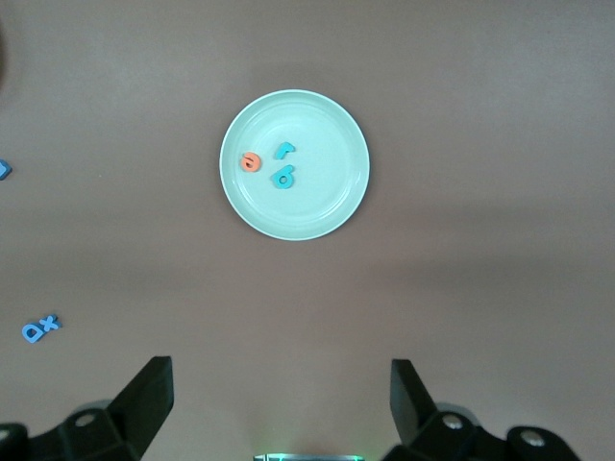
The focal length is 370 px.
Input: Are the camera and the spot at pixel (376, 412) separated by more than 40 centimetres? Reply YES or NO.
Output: YES
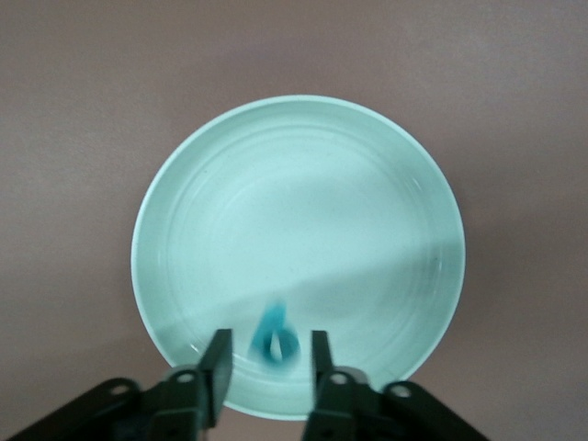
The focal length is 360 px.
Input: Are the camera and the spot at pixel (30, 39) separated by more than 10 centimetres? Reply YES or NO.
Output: YES
